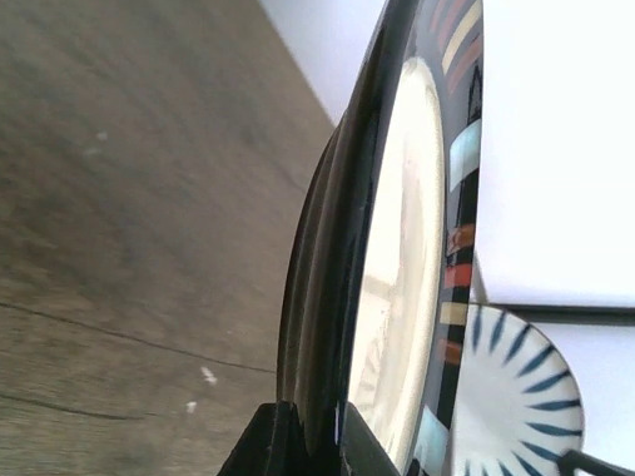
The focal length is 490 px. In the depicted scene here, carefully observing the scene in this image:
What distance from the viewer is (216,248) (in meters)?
0.27

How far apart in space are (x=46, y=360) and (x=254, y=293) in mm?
150

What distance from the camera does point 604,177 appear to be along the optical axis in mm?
481

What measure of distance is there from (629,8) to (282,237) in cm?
25.6

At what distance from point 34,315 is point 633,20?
1.191 ft

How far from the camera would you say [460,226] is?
0.24 metres

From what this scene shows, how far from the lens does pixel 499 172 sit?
1.632 feet

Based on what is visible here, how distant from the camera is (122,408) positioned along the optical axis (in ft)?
0.65

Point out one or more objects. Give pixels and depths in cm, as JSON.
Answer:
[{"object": "striped plate", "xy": [519, 417], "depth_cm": 46.9}]

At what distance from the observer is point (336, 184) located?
0.08m

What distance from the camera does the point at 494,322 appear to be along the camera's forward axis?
1.640 ft

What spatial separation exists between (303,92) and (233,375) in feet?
0.73

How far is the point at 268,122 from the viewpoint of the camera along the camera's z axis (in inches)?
12.97

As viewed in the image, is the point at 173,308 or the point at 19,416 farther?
the point at 173,308

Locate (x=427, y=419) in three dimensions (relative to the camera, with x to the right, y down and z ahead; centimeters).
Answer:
(4.8, 7.9, 21.4)

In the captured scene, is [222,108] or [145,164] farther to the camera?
[222,108]

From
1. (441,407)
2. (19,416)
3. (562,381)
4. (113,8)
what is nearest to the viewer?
(19,416)

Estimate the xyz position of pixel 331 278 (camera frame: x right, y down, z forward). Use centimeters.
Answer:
(0.2, 0.7, 7.9)
